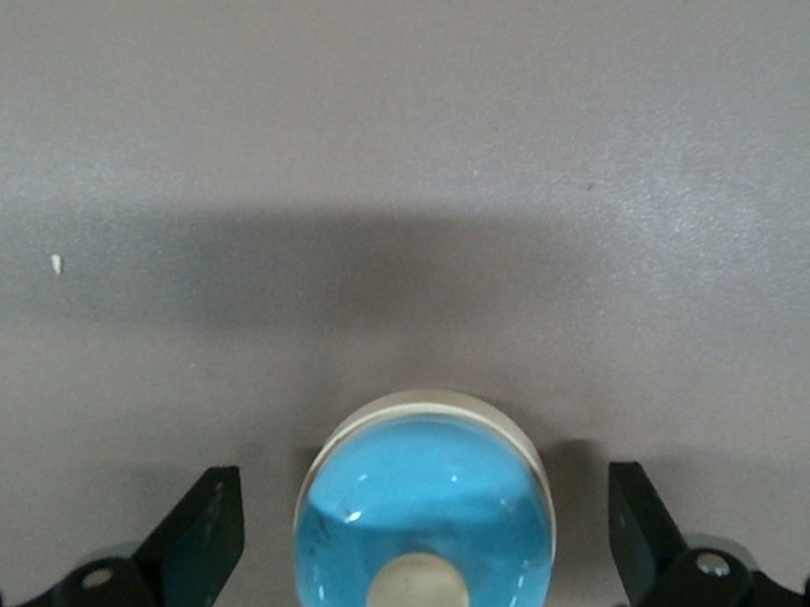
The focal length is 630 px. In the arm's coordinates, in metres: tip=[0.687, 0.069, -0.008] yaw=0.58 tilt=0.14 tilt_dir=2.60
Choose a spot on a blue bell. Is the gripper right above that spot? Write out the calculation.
Blue bell: at (425, 520)
Where the gripper would land: (424, 475)
Offset right in the image ≈ 0.004 m
Offset up in the image ≈ 0.003 m
Image right, in the arm's axes = (cos(yaw), sin(yaw)) = (cos(0.58), sin(0.58)) = (0.836, 0.548)
Image up, in the arm's axes = (-sin(yaw), cos(yaw)) = (-0.548, 0.836)
Move = offset right * image right + offset up * image up = 0.004 * (0.836, 0.548) + 0.003 * (-0.548, 0.836) = (0.002, 0.005) m
Target = tip + move = (0.687, 0.069) + (0.002, 0.005) = (0.689, 0.074) m
Distance to move = sqrt(0.002^2 + 0.005^2) = 0.005 m
Lined up (within 0.02 m)? 0.005 < 0.02, so yes
